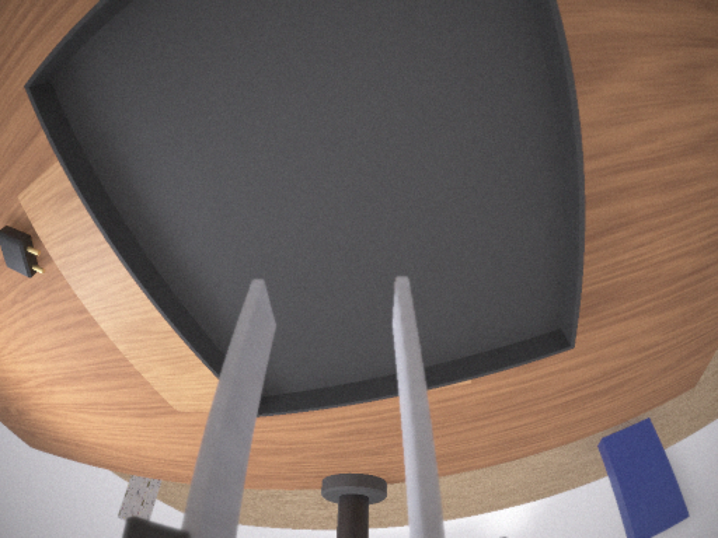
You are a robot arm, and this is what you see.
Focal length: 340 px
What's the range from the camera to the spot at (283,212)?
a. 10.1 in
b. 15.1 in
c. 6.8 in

c. 6.8 in

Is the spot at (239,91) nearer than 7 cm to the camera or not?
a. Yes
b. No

b. No

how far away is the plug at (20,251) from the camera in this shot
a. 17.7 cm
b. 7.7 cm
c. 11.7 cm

a. 17.7 cm

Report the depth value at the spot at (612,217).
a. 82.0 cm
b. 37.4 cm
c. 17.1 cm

c. 17.1 cm

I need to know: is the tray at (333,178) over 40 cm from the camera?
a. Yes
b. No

b. No

